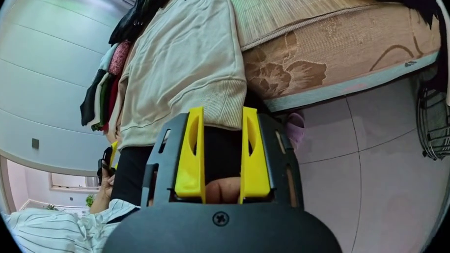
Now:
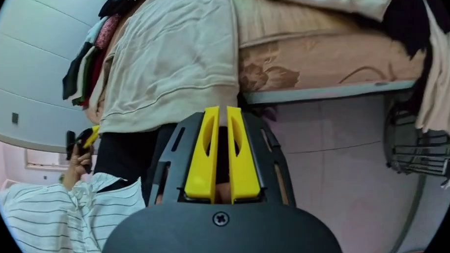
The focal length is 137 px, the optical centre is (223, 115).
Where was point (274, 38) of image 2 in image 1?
[289, 28]
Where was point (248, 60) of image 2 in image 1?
[265, 60]
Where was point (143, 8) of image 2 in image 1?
[149, 28]
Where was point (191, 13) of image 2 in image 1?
[192, 22]
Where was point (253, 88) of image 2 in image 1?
[275, 92]
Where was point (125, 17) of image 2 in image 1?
[134, 41]
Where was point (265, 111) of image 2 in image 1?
[291, 117]
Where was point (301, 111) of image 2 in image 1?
[328, 112]
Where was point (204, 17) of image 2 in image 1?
[204, 23]
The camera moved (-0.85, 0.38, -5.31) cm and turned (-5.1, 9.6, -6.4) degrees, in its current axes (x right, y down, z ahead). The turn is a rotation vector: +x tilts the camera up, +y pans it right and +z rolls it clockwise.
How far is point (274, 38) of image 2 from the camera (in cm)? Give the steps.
Match in image 1: (289, 28)
Lens distortion: too large to triangulate
Depth by eye ≈ 26.6 cm
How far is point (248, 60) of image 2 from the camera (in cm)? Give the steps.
Match in image 1: (265, 60)
Lens distortion: small
With the camera's turn undone = (265, 60) rotated by (5.1, -9.6, 6.4) degrees = (248, 52)
Shift in y = 52 − 60 = -8 px, too small to triangulate
Depth by eye ≈ 32.3 cm
